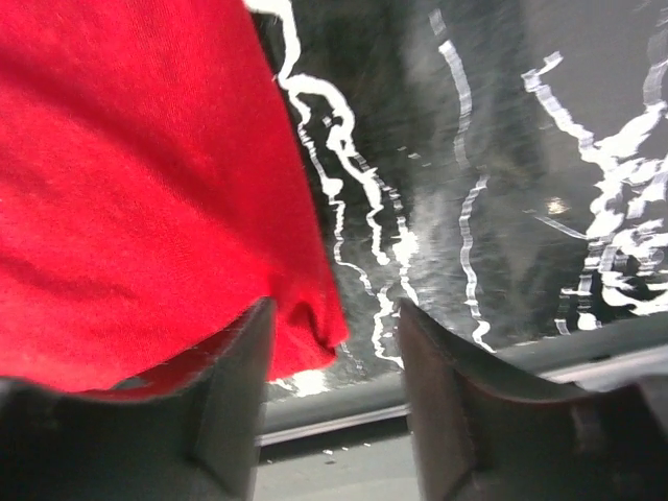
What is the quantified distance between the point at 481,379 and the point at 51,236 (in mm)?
158

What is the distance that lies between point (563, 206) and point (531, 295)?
0.142 ft

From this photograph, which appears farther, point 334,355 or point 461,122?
point 334,355

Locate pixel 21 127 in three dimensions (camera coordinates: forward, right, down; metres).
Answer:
(0.131, -0.103, -0.041)

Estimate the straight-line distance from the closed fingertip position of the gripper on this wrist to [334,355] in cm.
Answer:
5.3

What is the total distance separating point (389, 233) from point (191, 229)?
0.259 feet

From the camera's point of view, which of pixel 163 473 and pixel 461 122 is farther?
pixel 461 122

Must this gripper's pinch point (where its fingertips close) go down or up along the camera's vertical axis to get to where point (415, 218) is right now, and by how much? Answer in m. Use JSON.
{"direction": "up", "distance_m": 0.034}

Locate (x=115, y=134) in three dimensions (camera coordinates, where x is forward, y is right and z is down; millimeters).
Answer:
(136, -75, -40)

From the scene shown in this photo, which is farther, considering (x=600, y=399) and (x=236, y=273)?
(x=236, y=273)

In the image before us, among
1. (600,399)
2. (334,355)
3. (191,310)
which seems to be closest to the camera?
(600,399)

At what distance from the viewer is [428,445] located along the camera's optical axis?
0.097 m

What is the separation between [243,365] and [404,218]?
95mm

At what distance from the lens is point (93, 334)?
0.170 meters

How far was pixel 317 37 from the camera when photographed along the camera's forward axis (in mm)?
138

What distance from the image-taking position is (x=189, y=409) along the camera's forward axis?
0.211 feet

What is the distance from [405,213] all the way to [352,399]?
11.6 cm

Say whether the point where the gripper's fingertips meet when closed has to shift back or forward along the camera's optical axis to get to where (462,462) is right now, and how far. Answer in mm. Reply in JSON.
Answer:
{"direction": "back", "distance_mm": 79}

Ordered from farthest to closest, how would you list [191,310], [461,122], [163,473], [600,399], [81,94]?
[191,310] → [461,122] → [81,94] → [163,473] → [600,399]

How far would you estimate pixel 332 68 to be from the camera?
0.142m

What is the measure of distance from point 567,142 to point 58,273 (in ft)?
0.666

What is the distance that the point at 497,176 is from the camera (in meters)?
0.160

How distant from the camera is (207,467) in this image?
73 mm

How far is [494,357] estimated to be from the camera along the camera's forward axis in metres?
0.091

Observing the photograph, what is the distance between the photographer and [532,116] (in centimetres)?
15.0

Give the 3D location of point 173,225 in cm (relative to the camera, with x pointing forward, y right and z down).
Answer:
(15.4, -6.2, -1.1)

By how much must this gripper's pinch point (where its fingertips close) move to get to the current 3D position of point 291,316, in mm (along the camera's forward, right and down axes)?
(29, -18, 8)
